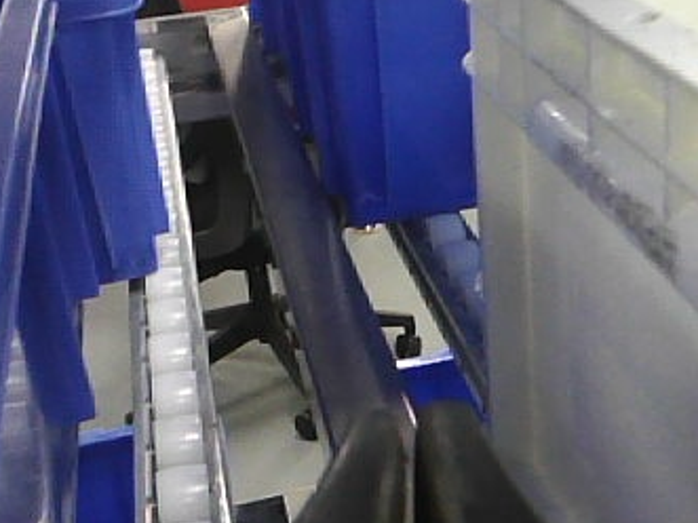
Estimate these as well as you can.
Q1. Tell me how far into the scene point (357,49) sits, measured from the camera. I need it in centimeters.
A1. 56.9 cm.

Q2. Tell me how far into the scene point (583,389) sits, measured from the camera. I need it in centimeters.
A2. 31.8 cm.

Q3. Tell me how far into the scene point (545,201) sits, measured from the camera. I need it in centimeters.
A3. 30.8 cm.

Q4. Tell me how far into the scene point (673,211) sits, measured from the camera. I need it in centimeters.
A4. 21.4 cm.

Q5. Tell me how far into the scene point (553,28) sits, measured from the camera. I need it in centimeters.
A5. 25.9 cm.

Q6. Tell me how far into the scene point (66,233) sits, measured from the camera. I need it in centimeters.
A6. 51.6 cm.

